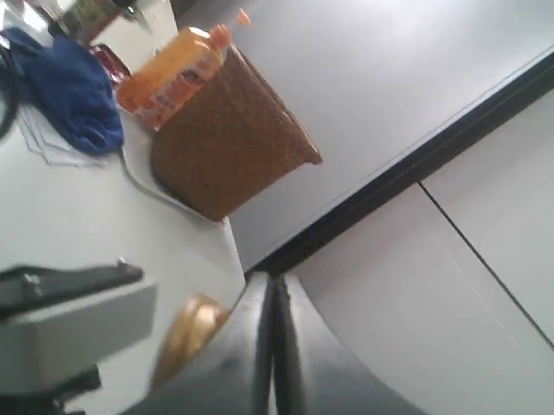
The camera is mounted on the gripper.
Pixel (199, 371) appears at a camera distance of 7 centimetres.
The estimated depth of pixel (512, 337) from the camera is 95 centimetres.
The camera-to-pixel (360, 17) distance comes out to 149 centimetres.
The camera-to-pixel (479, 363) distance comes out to 96 centimetres.
